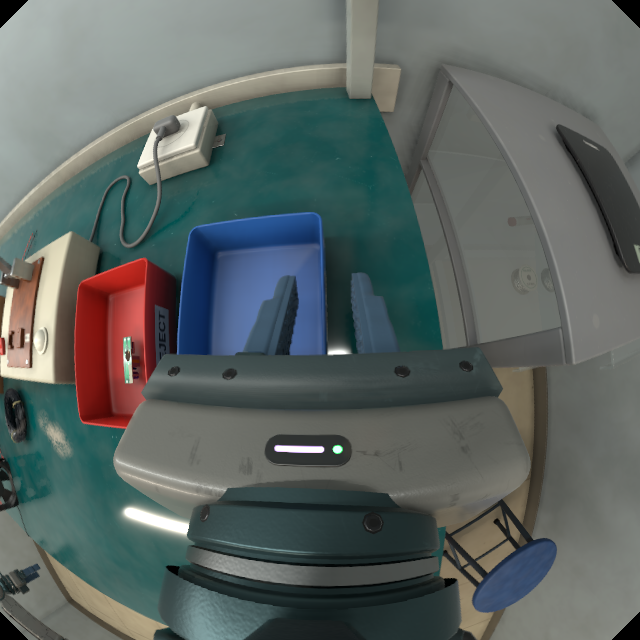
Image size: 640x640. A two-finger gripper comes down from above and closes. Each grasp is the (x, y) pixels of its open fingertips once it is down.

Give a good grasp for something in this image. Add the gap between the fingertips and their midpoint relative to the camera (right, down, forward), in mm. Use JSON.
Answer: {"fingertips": [[121, 362], [151, 346]], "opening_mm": 46, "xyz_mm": [-183, 34, 213]}

